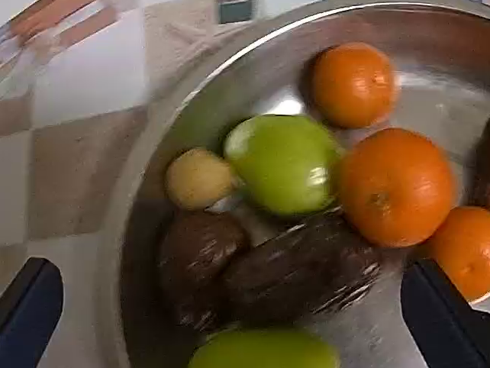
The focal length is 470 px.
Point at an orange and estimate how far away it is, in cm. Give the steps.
Position in the image: (393, 182)
Edge pixels: (355, 227), (437, 145)
Apparent span = √((437 − 355)² + (227 − 145)²) = 116 px
True span ≈ 3.7 cm
Distance from the camera = focal length × true span / apparent span = 470 × 3.7 / 116 = 15.0 cm
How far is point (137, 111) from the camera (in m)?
0.227
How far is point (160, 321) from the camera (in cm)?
16.5
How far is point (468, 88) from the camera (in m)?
0.197
